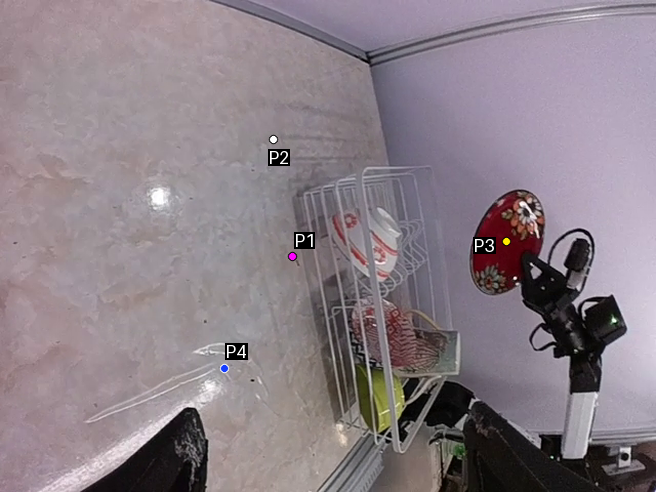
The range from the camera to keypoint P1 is 0.47 metres.
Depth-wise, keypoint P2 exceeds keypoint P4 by 0.09 metres.
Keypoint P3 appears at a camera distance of 0.51 metres.
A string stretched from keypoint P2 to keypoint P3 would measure 0.37 metres.
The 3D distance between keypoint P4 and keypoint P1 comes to 0.17 metres.
